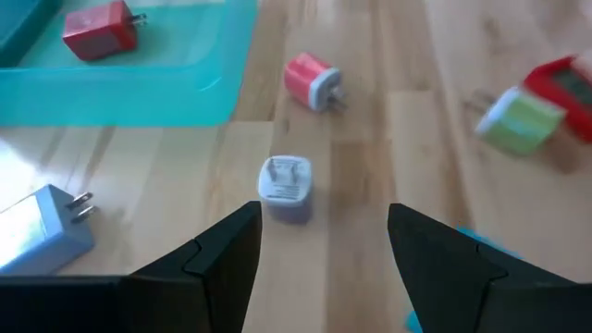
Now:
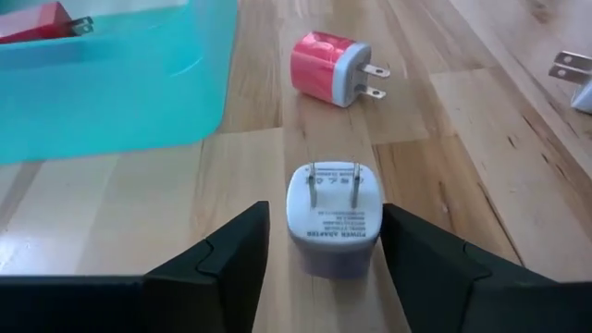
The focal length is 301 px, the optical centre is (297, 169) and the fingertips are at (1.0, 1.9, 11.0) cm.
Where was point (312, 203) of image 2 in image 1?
[272, 179]
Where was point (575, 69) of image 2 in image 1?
[481, 105]
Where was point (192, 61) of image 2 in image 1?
[213, 80]
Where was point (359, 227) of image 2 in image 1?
[295, 194]
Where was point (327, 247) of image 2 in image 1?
[277, 204]
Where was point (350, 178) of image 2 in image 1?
[295, 168]
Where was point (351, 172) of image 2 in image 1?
[296, 163]
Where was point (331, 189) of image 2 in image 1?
[284, 172]
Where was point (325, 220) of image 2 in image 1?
[277, 189]
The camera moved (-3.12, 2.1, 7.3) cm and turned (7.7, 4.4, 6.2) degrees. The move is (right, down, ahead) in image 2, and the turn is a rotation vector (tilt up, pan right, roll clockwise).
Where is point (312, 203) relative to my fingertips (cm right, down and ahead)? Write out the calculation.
In image 1: (272, 179)
Lens distortion: small
Without the rotation = (272, 179) rotated by (-7.7, -4.4, -6.2) degrees = (251, 224)
Shift in x = 251 - 312 = -61 px
Pixels from centre = 251 - 297 = -46 px
Depth = (focal length · move right - pixels from centre · move ahead) / shift = (301 · (-3.12) - (-46) · 7.3) / (-61) = (-939.12 - (-335.8)) / (-61) = -603.32 / (-61) = 9.9 cm
Right of the camera = (x - centre x) · depth / focal length = (312 - 297) · 9.9 / 301 = 0.5 cm
Down from the camera = (y - centre y) · depth / focal length = (203 - 169) · 9.9 / 301 = 1.1 cm
Offset = (right, down, depth) - fingertips = (0.5, 1.1, 9.9) - (1.0, 1.9, 11.0) = (-0.5, -0.8, -1.1) cm
Between the fingers? maybe
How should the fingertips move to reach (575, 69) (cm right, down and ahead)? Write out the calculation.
In image 1: (481, 105)
Lens distortion: small
Without the rotation = (481, 105) rotated by (-7.7, -4.4, -6.2) degrees = (442, 131)
Shift in x = 442 - 575 = -133 px
Pixels from centre = 442 - 297 = 145 px
Depth = (focal length · move right - pixels from centre · move ahead) / shift = (301 · (-3.12) - 145 · 7.3) / (-133) = (-939.12 - 1058.5) / (-133) = -1997.62 / (-133) = 15.0 cm
Right of the camera ≈ 14.1 cm
Down from the camera ≈ -5.0 cm
Offset = (right, down, depth) - fingertips = (14.1, -5.0, 15.0) - (1.0, 1.9, 11.0) = (13.1, -6.9, 4.0) cm
Between the fingers? no
